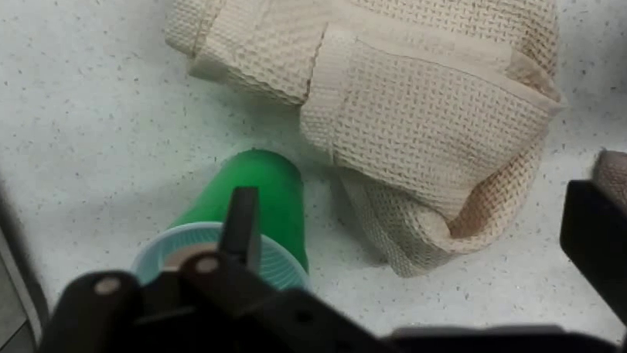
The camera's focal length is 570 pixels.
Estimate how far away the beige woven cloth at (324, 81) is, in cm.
31.3
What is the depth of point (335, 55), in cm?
29.5
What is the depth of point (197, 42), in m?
0.292
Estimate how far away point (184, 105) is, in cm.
36.2
